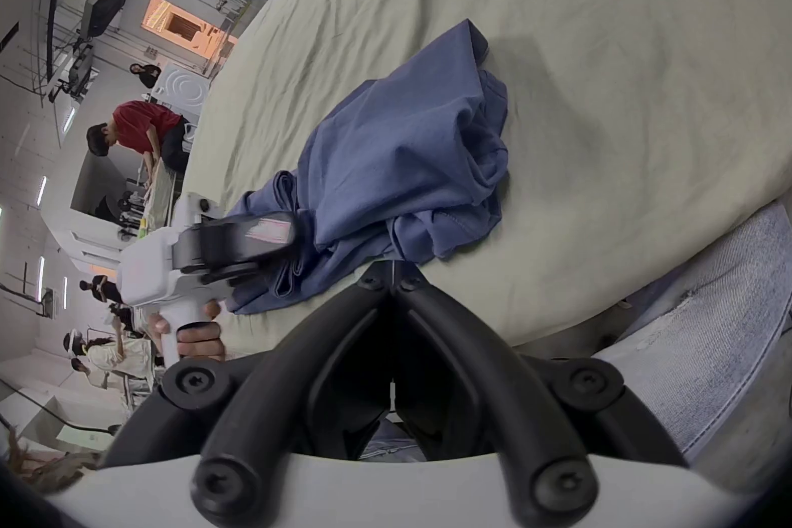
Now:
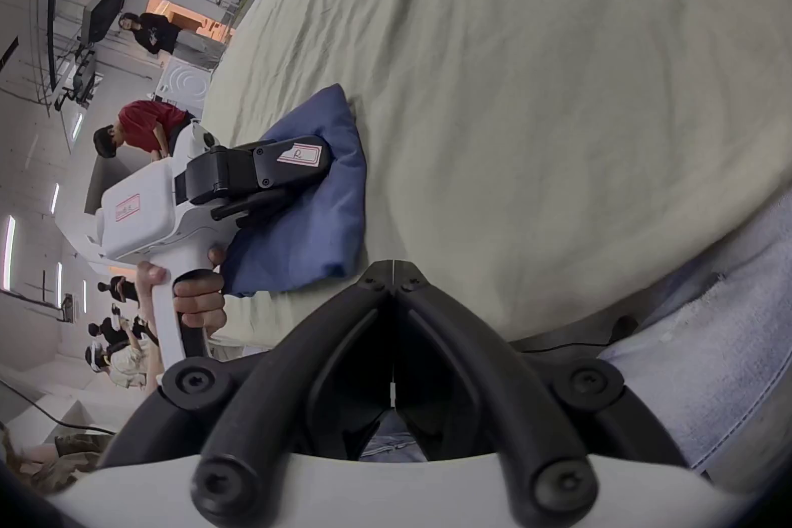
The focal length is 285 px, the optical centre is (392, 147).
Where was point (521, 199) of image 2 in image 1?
[516, 225]
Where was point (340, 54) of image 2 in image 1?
[353, 80]
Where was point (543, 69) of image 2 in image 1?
[540, 114]
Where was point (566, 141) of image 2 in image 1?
[556, 177]
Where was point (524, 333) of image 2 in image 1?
[517, 338]
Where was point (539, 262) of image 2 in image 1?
[530, 277]
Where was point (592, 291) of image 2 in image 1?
[574, 302]
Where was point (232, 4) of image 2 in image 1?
[232, 11]
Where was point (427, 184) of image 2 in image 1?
hidden
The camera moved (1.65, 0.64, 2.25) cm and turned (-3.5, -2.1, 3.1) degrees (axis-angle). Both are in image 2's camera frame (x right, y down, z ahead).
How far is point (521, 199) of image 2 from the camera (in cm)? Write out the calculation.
Same point in image 1: (516, 225)
Lens distortion: too large to triangulate
Depth by eye ≈ 12.6 cm
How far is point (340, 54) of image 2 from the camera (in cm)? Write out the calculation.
Same point in image 1: (353, 80)
Lens distortion: small
Without the rotation = (353, 80) rotated by (3.5, 2.1, -3.1) degrees = (359, 64)
Shift in x = 359 - 340 = 19 px
Pixels from centre = 359 - 392 = -33 px
Depth = (focal length × move right - pixels from centre × move ahead) / shift = (285 × 1.65 - (-33) × 2.25) / 19 = (470.25 - (-74.25)) / 19 = 544.5 / 19 = 28.7 cm
